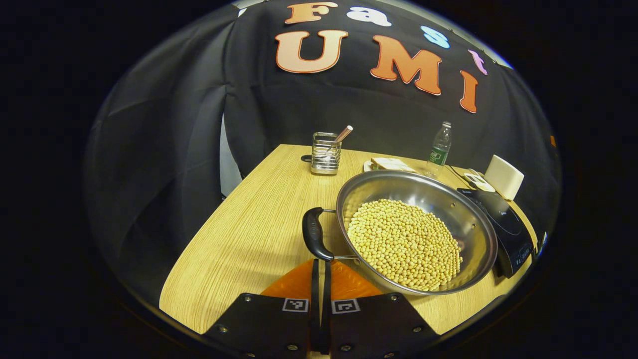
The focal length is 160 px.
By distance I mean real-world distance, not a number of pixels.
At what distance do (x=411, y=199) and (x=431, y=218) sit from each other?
69 mm

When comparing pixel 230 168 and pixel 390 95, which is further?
pixel 230 168

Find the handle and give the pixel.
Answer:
[314,234]

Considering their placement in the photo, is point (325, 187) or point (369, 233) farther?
point (325, 187)

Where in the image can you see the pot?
(478, 234)

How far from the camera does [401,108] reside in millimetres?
560

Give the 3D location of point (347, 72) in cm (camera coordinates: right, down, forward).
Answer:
(11.1, -50.8, 49.6)

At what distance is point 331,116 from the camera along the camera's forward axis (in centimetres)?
62.8

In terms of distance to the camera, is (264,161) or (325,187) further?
(264,161)

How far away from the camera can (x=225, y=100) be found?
1.728ft

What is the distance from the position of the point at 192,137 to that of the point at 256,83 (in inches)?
15.63

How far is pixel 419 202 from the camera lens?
30.1 cm

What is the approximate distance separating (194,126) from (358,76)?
69.9 centimetres

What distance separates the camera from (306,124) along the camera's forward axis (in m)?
0.66

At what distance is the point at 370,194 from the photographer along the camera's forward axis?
0.985ft

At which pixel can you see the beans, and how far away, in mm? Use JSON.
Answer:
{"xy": [404, 244], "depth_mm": 207}

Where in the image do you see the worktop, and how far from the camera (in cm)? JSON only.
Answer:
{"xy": [248, 234], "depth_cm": 21.2}

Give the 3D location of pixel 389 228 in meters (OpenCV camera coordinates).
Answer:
(0.119, 0.089, 0.244)

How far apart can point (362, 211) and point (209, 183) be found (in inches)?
25.53

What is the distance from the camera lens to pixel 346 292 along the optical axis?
0.265 feet

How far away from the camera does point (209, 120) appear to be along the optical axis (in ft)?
1.61
